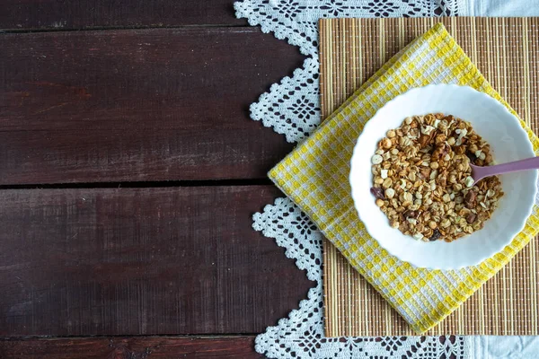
Tell me the distance from the camera to the striped woven mat at pixel (514, 85).
A. 259.6 cm
B. 137.8 cm
C. 73.2 cm
Answer: C
Range to the white ceramic bowl at pixel (502, 153)?
A. 17.8 cm
B. 34.8 cm
C. 68.0 cm
Answer: C
What's the straight distance from the striped woven mat at pixel (514, 85) over to the spot at (11, 88)?
A. 50.8 cm
B. 31.2 cm
Answer: A
Depth estimate for the spot at (437, 54), please.
A. 156.1 cm
B. 71.9 cm
Answer: B
depth from camera for the bowl rim at pixel (526, 204)
A. 11.8 cm
B. 20.9 cm
C. 37.2 cm
D. 66.1 cm
Answer: D
